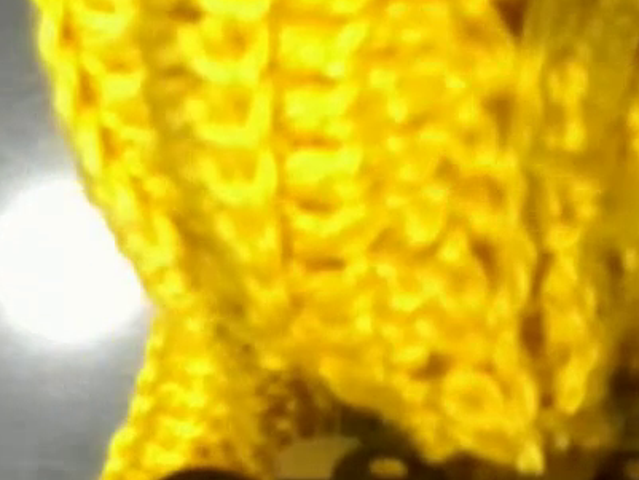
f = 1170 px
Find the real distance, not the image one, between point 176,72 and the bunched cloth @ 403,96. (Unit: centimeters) 2.6 cm.
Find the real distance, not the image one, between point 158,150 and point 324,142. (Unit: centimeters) 2.0 cm.
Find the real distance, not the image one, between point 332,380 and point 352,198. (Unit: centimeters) 2.3 cm.
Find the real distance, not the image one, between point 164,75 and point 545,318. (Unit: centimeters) 5.1 cm.
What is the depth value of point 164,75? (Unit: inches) 5.2 in.
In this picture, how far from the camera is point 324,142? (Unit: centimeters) 13.0 cm.
